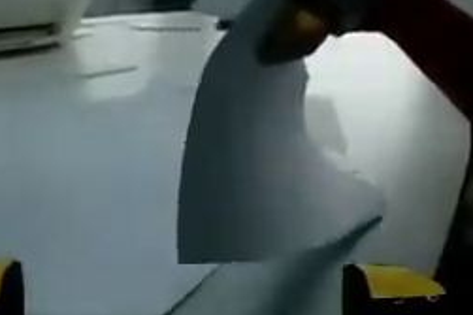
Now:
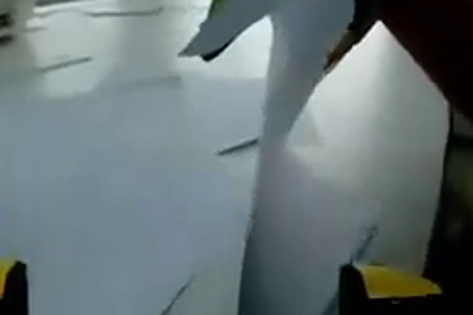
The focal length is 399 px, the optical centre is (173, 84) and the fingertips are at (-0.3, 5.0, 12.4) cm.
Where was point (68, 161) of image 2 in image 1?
[114, 155]
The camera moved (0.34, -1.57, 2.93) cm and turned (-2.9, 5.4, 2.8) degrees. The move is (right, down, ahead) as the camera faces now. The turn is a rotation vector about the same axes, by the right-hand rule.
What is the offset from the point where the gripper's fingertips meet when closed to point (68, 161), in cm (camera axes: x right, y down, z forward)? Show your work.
Match in image 1: (114, 155)
Lens distortion: small
Without the rotation = (114, 155) rotated by (2.9, -5.4, -2.8) degrees = (79, 139)
Shift in y = 139 - 161 = -22 px
Pixels from centre = 139 - 84 = 55 px
Depth = (focal length × move down - pixels from centre × move ahead) / shift = (399 × (-1.57) - 55 × 2.93) / (-22) = (-626.43 - 161.15) / (-22) = -787.58 / (-22) = 35.8 cm
Right of the camera ≈ -9.8 cm
Down from the camera ≈ 7.2 cm
From the fingertips = (right, down, depth) - fingertips = (-9.8, 7.2, 35.8) - (-0.3, 5.0, 12.4) = (-9.5, 2.2, 23.4) cm
Would closing now pinch that exact spot? no
